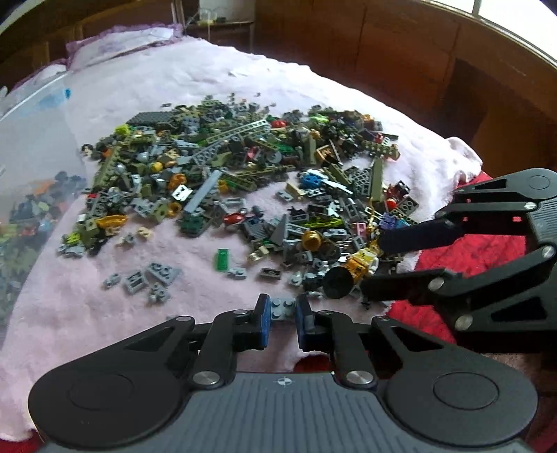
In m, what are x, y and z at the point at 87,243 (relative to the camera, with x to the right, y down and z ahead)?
(-0.176, 0.004, 0.183)

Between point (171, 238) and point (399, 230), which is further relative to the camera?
point (171, 238)

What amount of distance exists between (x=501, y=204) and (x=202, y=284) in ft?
0.680

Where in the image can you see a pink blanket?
[313,91]

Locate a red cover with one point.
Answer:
(463, 251)

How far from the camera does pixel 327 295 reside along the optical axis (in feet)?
0.581

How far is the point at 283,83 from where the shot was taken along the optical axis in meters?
0.459

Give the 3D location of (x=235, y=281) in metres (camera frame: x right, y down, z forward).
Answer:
(-0.035, 0.030, 0.182)

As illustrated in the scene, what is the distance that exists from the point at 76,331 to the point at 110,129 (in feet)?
1.142

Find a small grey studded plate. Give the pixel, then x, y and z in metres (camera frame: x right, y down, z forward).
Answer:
[283,307], at (-0.001, 0.043, 0.159)

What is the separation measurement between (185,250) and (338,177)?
16.4 cm

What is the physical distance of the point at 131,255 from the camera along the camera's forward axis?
0.186m

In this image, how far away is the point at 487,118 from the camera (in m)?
0.916

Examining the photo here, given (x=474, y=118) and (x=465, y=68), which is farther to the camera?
(x=474, y=118)

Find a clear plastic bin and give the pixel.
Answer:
[24, 181]

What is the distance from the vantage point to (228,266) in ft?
0.623

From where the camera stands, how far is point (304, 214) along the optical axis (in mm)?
219

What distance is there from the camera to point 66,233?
194 millimetres

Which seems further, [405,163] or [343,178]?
[405,163]

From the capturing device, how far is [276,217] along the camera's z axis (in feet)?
0.736

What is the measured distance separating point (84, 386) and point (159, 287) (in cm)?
13.4
